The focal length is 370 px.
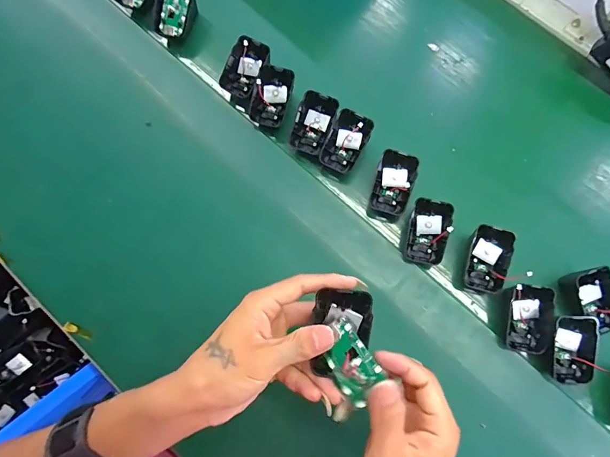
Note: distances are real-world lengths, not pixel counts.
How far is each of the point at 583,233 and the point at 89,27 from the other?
689 millimetres

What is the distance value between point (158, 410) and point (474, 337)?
300 mm

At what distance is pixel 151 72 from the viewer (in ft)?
1.591

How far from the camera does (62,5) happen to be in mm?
520

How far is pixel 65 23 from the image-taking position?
509 mm

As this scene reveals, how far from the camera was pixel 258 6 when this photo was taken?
538mm

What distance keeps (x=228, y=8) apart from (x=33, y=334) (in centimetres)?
55.6

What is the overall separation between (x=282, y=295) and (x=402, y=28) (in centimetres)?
48.8

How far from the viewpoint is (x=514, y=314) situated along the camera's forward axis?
1.204 ft

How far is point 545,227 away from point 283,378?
401 mm

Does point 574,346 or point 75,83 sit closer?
point 574,346

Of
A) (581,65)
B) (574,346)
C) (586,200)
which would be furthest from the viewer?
(581,65)

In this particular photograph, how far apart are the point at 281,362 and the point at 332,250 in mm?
173

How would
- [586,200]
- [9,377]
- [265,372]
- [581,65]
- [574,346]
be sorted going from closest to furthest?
[265,372]
[574,346]
[586,200]
[581,65]
[9,377]

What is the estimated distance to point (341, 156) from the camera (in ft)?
1.447

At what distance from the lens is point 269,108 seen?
46.0cm

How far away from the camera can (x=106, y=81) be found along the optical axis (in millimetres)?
497

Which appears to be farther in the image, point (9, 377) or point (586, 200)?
point (9, 377)

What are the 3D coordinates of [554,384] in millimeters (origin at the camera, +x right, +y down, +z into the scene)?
(262, 164, 362)

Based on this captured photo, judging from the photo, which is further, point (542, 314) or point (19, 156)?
point (19, 156)

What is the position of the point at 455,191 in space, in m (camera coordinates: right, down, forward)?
(0.223, -0.055, 0.525)

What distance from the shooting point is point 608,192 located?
438mm

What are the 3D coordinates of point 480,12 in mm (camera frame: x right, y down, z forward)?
(276, -338, 551)
